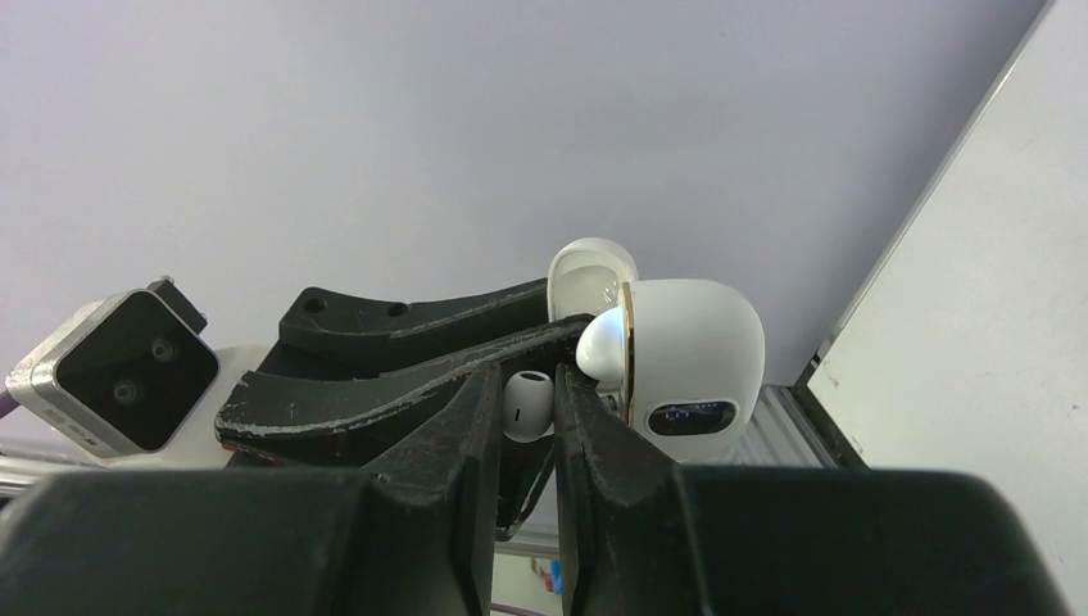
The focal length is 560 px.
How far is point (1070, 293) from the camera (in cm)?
36.5
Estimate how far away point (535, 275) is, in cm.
55.7
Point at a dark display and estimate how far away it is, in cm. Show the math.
Location: (137, 371)
Endpoints: (98, 416), (186, 328)
Size in the image = √((186 − 98)² + (416 − 328)²) = 124 px
True size ≈ 3.8 cm
Depth = focal length × true size / size in the image = 560 × 3.8 / 124 = 17.2 cm
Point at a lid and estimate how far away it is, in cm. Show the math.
Location: (590, 268)
Endpoints: (548, 281), (636, 270)
Size in the image = √((636 − 548)² + (281 − 270)²) = 89 px
True size ≈ 2.2 cm
Depth = focal length × true size / size in the image = 560 × 2.2 / 89 = 13.8 cm
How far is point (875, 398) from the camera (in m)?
0.50
